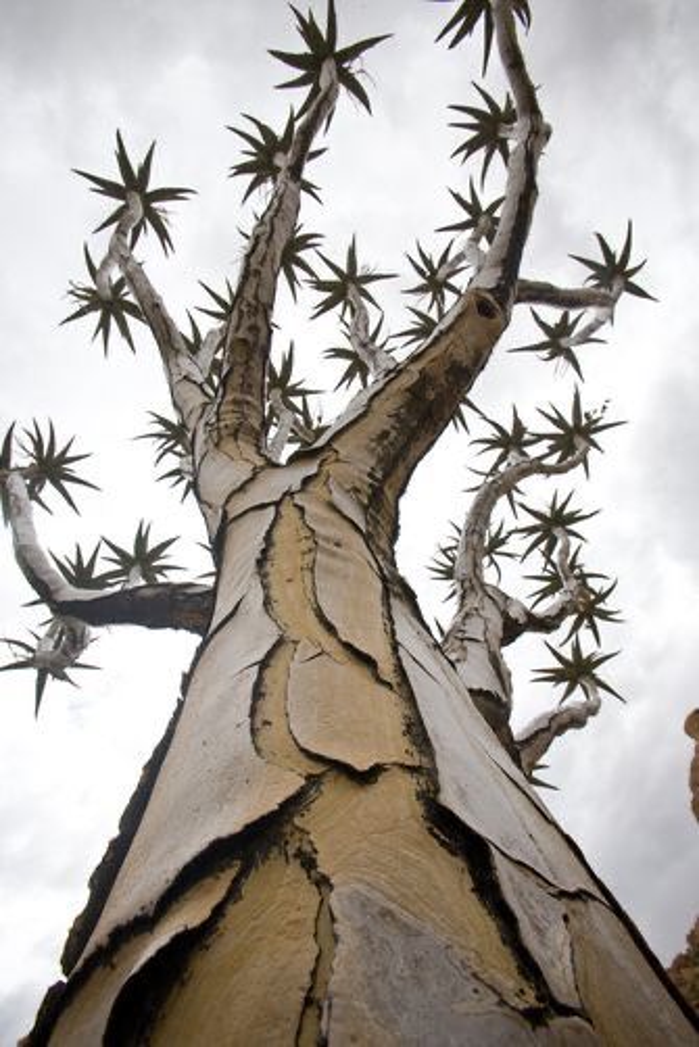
distance from camera to the point at 316,893 (m) = 0.97
excess range of the upper branch at 261,288 relative to the point at 464,366 (m) = 0.52
camera-nearest of the flaking bark strip at 117,849 and the point at 435,363 = flaking bark strip at 117,849
